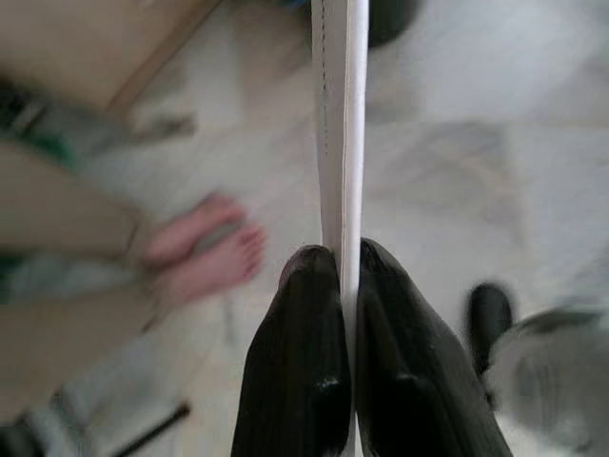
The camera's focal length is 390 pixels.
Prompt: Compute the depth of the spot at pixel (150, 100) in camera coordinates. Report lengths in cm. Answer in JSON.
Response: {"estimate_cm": 84.0}

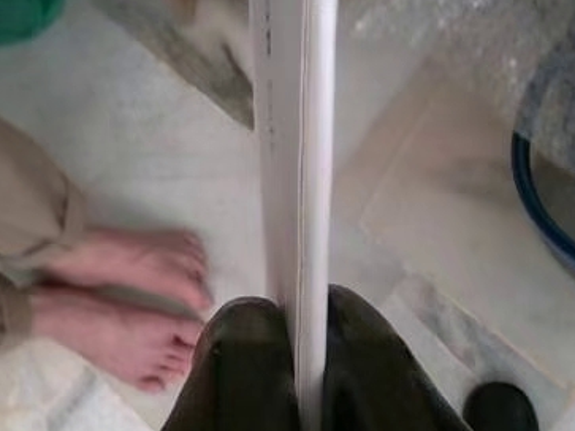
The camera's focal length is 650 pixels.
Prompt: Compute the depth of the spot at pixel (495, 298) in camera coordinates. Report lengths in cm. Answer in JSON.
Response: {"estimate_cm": 63.3}

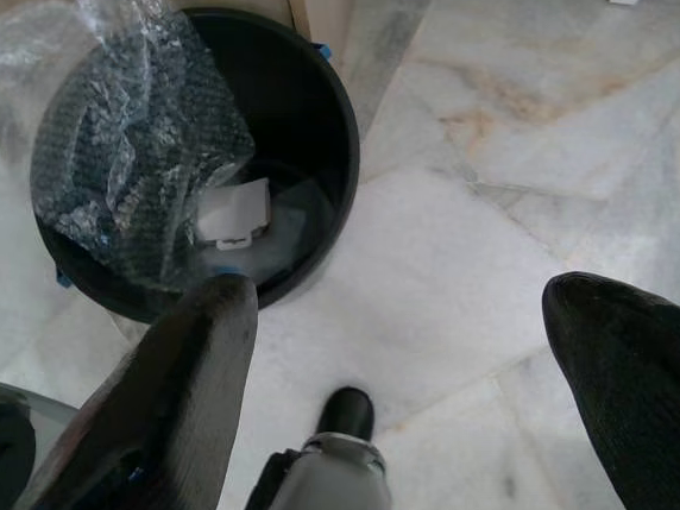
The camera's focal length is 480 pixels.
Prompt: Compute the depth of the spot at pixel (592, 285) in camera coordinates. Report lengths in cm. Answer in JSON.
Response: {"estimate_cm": 9.1}

